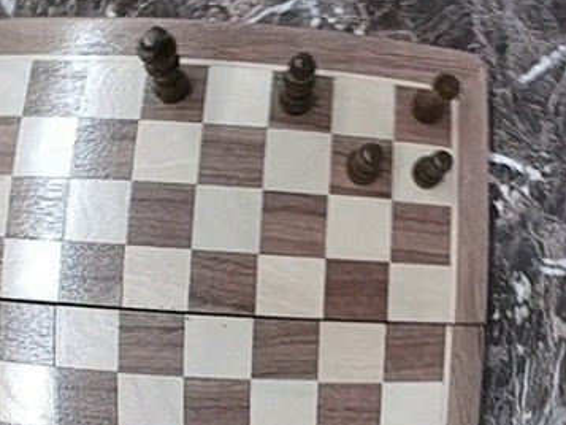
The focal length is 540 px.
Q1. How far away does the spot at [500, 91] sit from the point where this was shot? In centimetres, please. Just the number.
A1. 29.7

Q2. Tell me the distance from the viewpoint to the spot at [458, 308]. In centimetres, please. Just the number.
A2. 24.9

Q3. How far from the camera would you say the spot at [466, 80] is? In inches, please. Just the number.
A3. 10.6

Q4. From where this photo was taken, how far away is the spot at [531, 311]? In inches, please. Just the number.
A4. 11.0

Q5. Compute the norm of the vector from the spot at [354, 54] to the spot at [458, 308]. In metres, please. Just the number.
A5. 0.136

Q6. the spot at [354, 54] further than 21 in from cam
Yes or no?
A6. No

